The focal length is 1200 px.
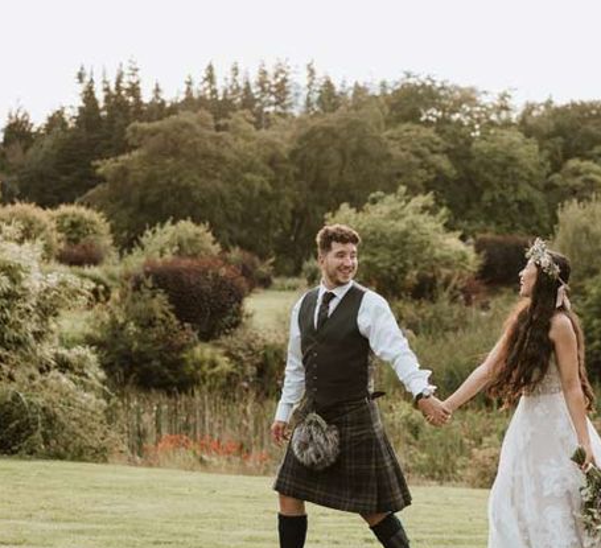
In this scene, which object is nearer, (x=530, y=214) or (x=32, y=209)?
(x=32, y=209)

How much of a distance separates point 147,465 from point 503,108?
45043 mm

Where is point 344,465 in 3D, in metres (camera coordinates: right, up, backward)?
(0.21, -0.94, -5.94)

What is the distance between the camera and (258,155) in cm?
4915

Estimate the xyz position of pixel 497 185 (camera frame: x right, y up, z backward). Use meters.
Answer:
(8.02, 3.61, -48.96)

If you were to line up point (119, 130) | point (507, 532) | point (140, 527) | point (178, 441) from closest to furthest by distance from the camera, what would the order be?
1. point (507, 532)
2. point (140, 527)
3. point (178, 441)
4. point (119, 130)

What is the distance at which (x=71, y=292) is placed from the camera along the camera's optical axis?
663 inches

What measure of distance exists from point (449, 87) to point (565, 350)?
2047 inches

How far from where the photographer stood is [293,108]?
259 ft

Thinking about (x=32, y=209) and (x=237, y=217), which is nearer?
(x=32, y=209)

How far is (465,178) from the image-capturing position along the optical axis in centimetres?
5044

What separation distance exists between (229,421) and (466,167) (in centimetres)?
3550

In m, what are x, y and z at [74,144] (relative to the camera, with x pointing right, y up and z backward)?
(-11.44, 6.55, -60.49)

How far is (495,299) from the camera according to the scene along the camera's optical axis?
2622cm

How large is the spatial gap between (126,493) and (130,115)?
54.3m

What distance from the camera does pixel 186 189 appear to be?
153ft

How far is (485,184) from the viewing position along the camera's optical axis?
163ft

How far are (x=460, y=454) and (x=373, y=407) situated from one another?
979cm

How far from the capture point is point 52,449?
14369 mm

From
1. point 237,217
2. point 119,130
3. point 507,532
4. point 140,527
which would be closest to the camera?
point 507,532

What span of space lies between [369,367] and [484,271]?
27231mm

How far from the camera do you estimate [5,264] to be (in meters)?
16.2

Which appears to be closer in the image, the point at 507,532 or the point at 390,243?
the point at 507,532
